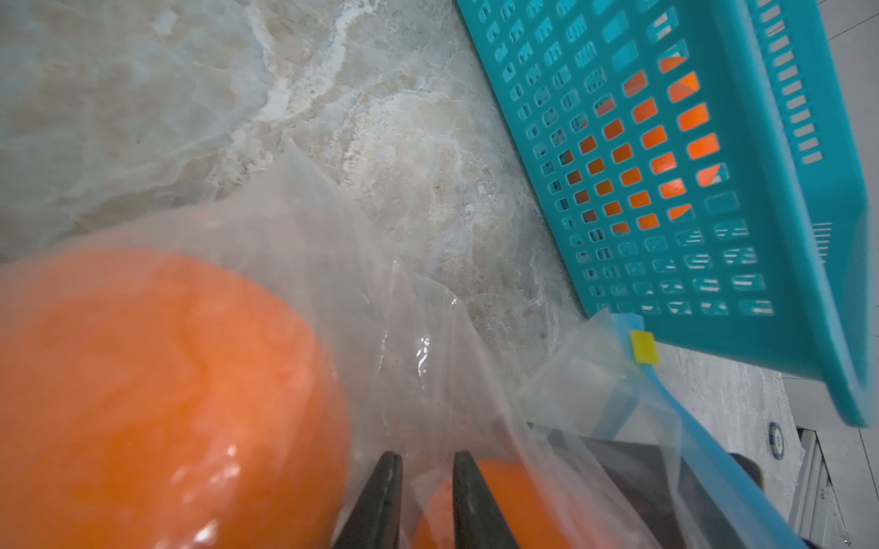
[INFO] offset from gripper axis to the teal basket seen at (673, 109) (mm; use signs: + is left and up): [-92, 91]
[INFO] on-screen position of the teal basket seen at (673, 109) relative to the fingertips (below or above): above
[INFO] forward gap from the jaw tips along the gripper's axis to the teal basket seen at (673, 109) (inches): 3
